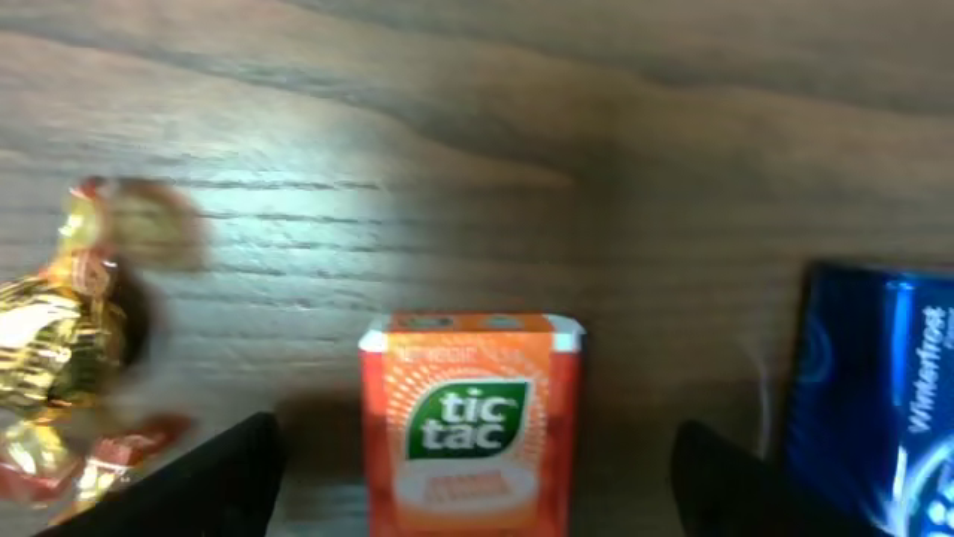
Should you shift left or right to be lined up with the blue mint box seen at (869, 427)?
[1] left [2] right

[2] right

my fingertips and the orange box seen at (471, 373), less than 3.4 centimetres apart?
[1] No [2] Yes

[2] Yes

